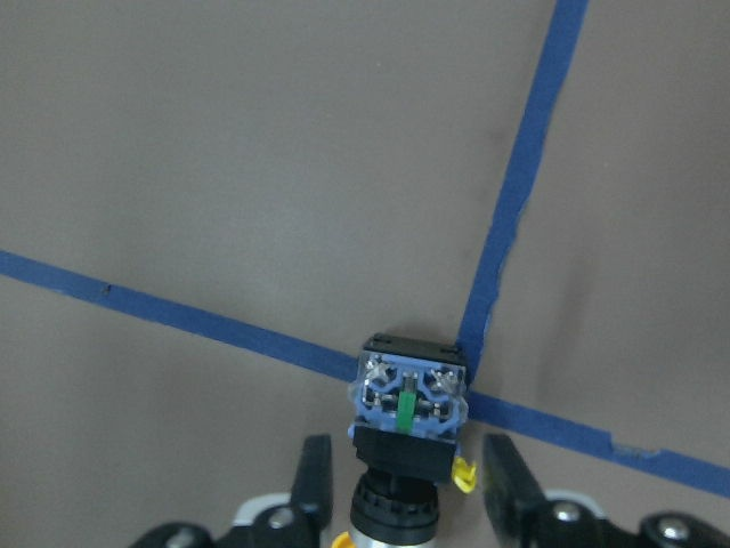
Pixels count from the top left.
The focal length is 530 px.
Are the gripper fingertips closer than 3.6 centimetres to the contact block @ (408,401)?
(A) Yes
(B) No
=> (A) Yes
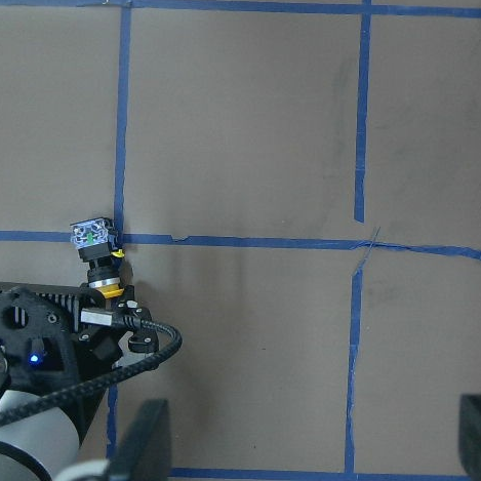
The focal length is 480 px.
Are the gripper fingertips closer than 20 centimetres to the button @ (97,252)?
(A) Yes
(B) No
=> (B) No
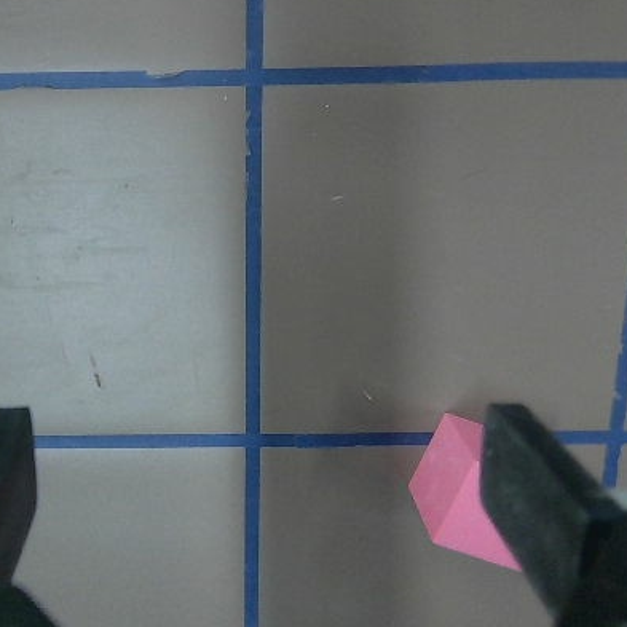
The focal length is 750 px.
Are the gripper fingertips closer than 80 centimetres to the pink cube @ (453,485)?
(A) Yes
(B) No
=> (A) Yes
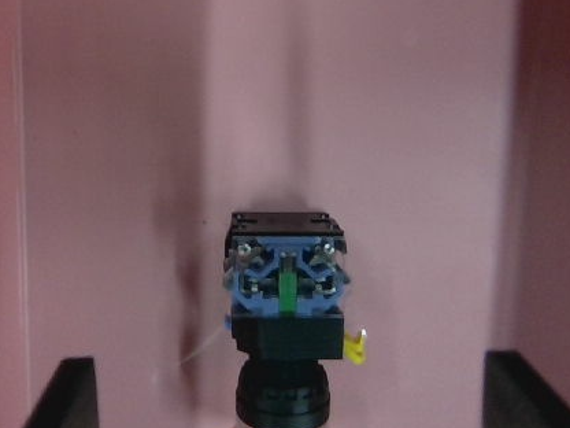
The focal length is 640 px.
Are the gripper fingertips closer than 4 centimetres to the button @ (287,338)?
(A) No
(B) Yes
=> (B) Yes
